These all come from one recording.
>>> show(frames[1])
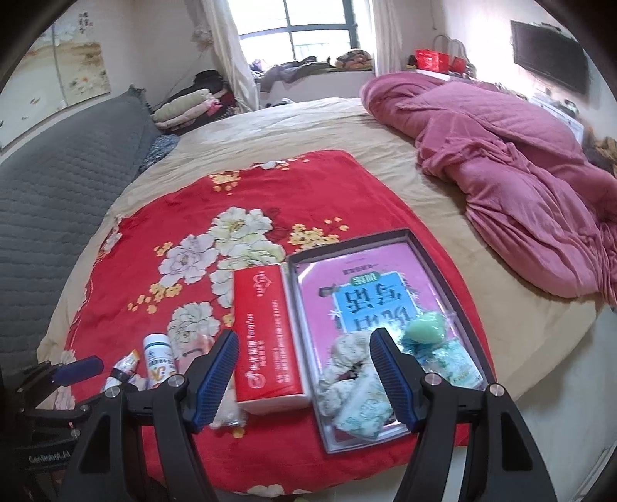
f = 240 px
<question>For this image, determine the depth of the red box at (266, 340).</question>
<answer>24.4 centimeters</answer>
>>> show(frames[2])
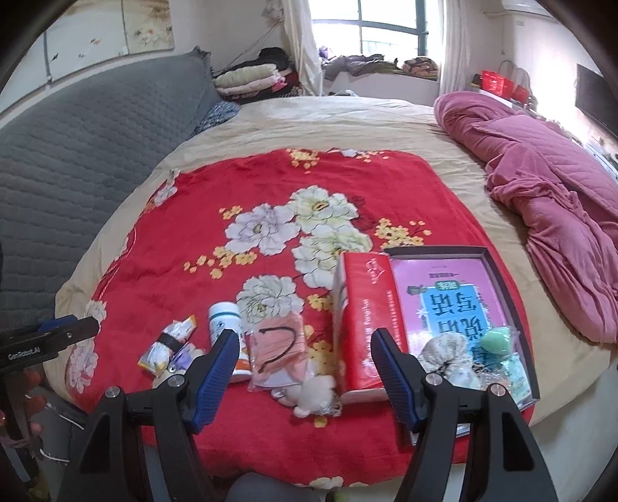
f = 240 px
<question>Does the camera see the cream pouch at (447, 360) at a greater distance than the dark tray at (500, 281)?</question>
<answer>no</answer>
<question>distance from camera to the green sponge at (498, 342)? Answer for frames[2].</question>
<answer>23.8 centimeters</answer>
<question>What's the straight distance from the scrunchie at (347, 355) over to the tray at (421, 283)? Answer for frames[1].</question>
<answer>18.0 centimeters</answer>
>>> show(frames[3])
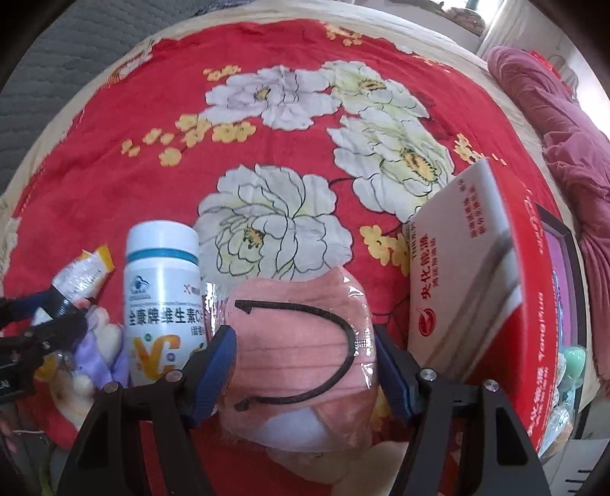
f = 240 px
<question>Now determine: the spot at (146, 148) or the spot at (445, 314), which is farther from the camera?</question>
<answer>the spot at (146, 148)</answer>
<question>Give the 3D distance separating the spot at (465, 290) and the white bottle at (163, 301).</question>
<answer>14.4 centimeters</answer>
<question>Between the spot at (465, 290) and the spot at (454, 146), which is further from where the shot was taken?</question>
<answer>the spot at (454, 146)</answer>
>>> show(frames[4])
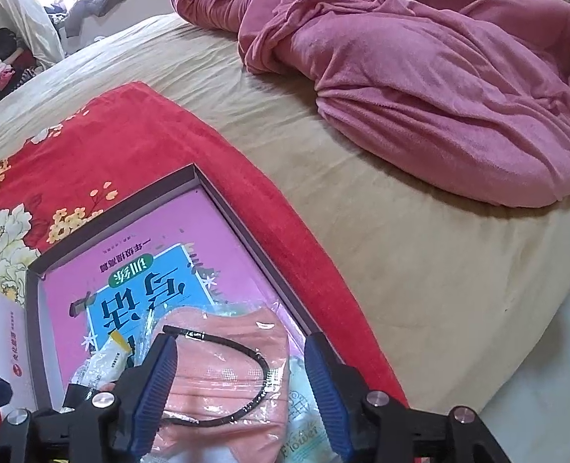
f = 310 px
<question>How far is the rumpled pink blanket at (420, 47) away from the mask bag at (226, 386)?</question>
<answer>35.1 centimeters</answer>
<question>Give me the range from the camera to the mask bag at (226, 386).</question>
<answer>13.2 centimeters</answer>
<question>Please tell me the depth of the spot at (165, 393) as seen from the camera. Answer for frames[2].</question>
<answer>6.4 centimeters</answer>
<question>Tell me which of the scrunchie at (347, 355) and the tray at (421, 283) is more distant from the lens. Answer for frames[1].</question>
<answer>the tray</answer>
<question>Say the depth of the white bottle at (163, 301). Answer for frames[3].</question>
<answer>9.7 centimeters</answer>
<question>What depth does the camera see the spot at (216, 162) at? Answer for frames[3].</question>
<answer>16.7 centimeters</answer>
